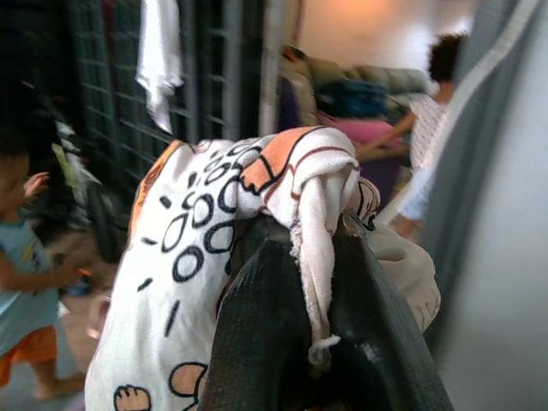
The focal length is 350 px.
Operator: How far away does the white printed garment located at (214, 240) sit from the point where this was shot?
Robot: The distance between the lens and the white printed garment located at (214, 240) is 85 millimeters.
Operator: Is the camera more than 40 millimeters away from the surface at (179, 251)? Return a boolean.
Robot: True
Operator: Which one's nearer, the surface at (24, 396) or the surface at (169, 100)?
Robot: Of the surface at (24, 396) and the surface at (169, 100), nearest the camera position is the surface at (24, 396).
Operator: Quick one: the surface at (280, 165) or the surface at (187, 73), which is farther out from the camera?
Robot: Of the surface at (187, 73) and the surface at (280, 165), the one sitting further away is the surface at (187, 73).
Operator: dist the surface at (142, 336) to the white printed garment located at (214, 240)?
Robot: As the crow flies, the surface at (142, 336) to the white printed garment located at (214, 240) is 31 millimeters.
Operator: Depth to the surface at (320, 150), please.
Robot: The surface at (320, 150) has a depth from the camera of 72 millimeters.
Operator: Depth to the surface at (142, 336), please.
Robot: By my estimate, the surface at (142, 336) is 88 millimeters from the camera.
